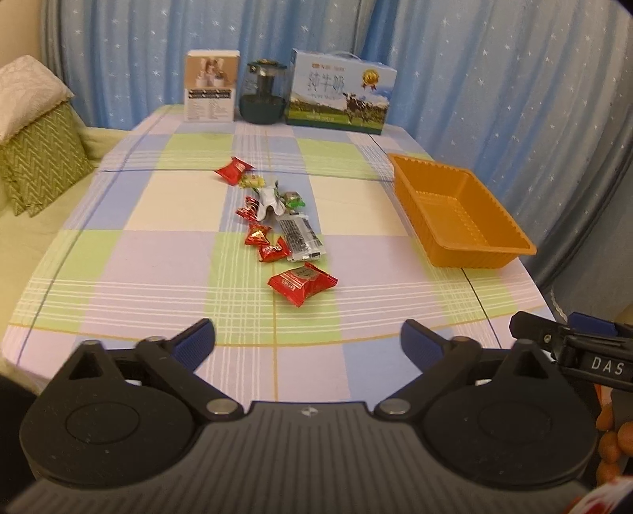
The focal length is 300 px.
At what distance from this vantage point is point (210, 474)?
0.04m

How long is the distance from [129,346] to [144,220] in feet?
0.68

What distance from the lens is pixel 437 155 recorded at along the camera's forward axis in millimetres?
1001

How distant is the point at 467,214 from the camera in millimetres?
552

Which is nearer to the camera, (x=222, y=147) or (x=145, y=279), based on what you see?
(x=145, y=279)

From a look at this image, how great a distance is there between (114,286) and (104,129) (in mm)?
1136

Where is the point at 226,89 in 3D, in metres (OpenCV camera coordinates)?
(-0.207, -0.403, 0.642)

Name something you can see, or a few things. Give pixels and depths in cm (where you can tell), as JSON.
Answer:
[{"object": "grey-black sachet", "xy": [300, 237], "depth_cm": 38.4}, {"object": "green zigzag cushion", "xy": [39, 158]}, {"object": "small white product box", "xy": [211, 91], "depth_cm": 63.5}, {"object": "red foil pack", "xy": [302, 281], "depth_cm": 31.5}, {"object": "dark green glass jar", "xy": [262, 93]}]

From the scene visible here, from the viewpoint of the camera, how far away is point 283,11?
0.74 m

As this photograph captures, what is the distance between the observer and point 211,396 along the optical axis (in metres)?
0.06

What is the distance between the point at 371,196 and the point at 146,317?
421 millimetres

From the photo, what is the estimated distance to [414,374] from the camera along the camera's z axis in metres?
0.29

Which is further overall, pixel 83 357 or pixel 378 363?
pixel 378 363

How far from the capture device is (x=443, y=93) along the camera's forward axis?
32.83 inches

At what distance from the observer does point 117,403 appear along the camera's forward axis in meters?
0.05

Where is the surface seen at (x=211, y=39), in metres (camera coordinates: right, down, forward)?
(-0.347, -0.752, 0.817)

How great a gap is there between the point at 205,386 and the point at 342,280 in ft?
1.02

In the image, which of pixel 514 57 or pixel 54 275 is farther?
pixel 514 57
